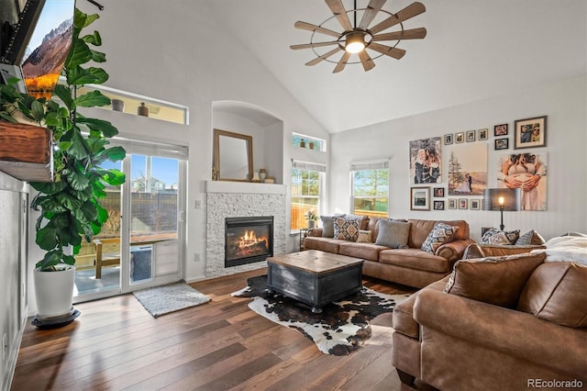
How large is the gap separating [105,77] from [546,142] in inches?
219

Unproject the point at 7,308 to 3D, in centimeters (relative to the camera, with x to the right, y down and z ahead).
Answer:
(-194, 77, 186)

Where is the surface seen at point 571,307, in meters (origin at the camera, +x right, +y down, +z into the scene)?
(1.37, 0.55, 1.34)

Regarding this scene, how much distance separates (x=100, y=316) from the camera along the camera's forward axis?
296 centimetres

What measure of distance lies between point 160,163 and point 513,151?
5287 millimetres

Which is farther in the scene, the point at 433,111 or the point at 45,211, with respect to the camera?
the point at 433,111

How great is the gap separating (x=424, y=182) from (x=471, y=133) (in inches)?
42.6

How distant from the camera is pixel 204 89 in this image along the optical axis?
443 centimetres

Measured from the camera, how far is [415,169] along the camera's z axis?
17.0ft

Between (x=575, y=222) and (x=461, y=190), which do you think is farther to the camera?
(x=461, y=190)

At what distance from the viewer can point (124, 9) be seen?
3.62 meters

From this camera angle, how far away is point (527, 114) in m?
4.04

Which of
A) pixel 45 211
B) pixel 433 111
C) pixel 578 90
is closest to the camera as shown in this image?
pixel 45 211

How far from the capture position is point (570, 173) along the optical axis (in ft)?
12.2

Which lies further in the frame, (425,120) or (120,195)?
(425,120)

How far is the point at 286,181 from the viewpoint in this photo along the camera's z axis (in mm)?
5672

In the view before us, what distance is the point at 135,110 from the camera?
151 inches

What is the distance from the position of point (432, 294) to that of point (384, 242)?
115 inches

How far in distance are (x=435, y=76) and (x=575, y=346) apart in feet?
13.5

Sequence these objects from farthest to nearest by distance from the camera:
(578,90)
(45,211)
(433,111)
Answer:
1. (433,111)
2. (578,90)
3. (45,211)

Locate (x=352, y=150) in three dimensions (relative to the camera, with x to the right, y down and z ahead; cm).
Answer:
(134, -101, 621)

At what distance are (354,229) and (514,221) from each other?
241 cm

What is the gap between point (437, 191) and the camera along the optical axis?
4910 mm
